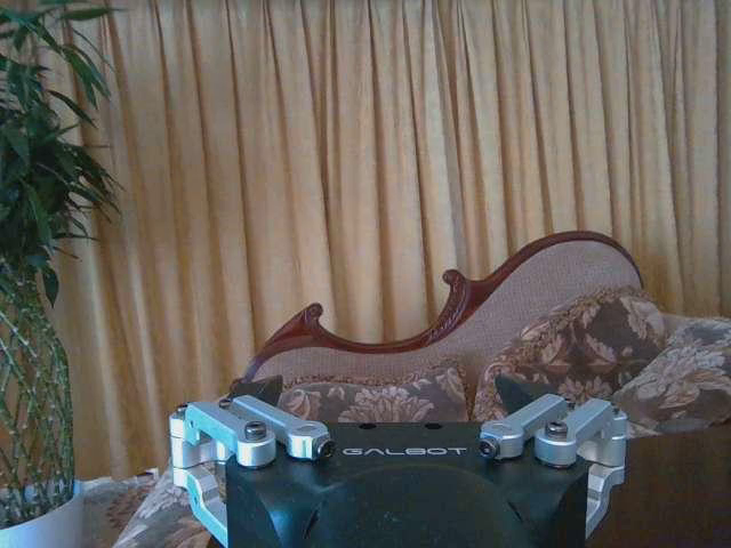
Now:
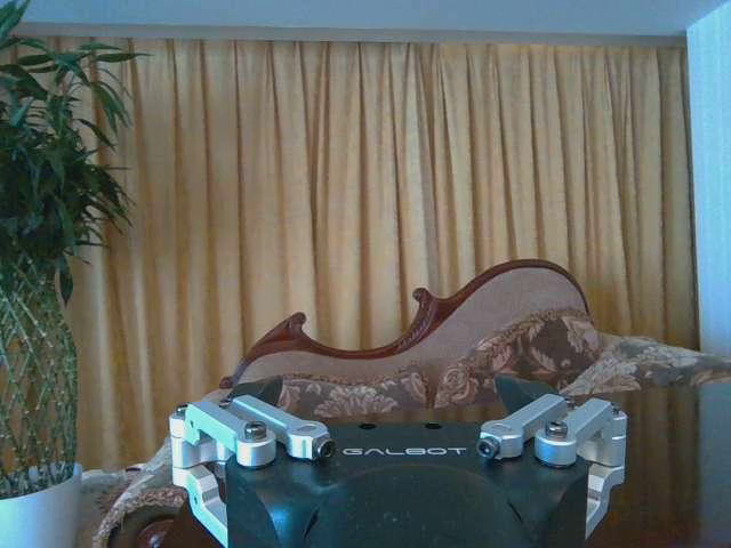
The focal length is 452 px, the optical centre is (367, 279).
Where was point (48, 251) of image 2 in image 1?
[23, 247]
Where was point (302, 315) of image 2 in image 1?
[318, 306]
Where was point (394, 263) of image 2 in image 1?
[417, 241]
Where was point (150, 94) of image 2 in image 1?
[134, 61]
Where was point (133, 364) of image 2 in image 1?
[136, 365]
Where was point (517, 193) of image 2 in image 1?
[553, 156]
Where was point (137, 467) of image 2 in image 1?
[149, 472]
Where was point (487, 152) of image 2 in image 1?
[517, 110]
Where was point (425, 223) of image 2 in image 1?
[450, 194]
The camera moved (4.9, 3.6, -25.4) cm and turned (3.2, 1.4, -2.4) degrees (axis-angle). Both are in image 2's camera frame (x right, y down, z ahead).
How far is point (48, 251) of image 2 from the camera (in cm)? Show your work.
In image 1: (23, 247)
Lens distortion: small
With the camera's turn undone = (23, 247) rotated by (-3.2, -1.4, 2.4) degrees = (8, 257)
Disparity in x = 8 - 48 = -40 px
Pixels from centre = 8 - 367 = -359 px
Depth = (focal length * move right - pixels from centre * move ahead) / disparity = (452 * 4.9 - (-359) * (-25.4)) / (-40) = (2214.8 - 9118.6) / (-40) = -6903.8 / (-40) = 172.6 cm
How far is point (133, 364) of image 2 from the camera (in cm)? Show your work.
In image 1: (136, 365)
Lens distortion: small
With the camera's turn undone = (136, 365) rotated by (-3.2, -1.4, 2.4) degrees = (115, 382)
Disparity in x = 115 - 133 = -18 px
Pixels from centre = 115 - 367 = -252 px
Depth = (focal length * move right - pixels from centre * move ahead) / disparity = (452 * 4.9 - (-252) * (-25.4)) / (-18) = (2214.8 - 6400.8) / (-18) = -4186 / (-18) = 232.6 cm
